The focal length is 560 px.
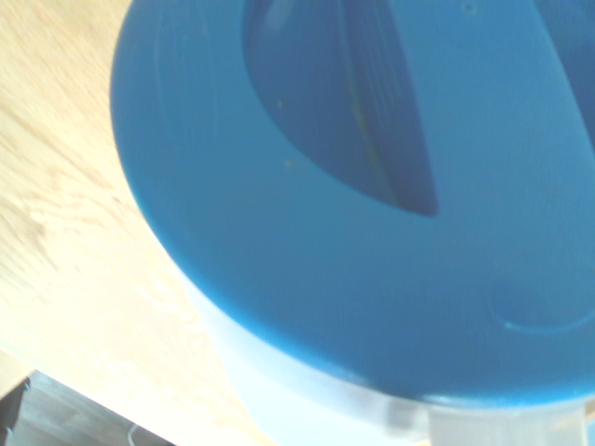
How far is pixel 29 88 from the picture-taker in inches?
12.26

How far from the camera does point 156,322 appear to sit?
428mm

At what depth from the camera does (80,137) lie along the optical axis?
33.1 centimetres

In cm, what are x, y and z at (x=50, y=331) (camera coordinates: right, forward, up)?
(-18.3, 41.9, -8.3)

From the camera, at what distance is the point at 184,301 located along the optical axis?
0.42 meters

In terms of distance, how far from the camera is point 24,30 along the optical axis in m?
0.29

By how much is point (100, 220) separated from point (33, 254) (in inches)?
2.07

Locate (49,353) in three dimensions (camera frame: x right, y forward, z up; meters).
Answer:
(-0.189, 0.432, -0.103)

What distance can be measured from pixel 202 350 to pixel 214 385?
44 mm

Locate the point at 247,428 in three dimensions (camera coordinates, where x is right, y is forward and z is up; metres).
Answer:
(-0.047, 0.518, -0.193)

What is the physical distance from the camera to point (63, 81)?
0.31 meters

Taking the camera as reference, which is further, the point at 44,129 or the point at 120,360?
the point at 120,360

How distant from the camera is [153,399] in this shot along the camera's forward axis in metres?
0.48

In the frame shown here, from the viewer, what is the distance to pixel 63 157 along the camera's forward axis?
338 mm

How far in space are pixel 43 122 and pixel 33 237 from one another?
0.09m

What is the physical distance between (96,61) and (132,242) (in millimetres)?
125

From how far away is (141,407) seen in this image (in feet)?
1.59

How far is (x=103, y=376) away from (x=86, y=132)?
220 mm

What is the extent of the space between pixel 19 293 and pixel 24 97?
0.15 meters
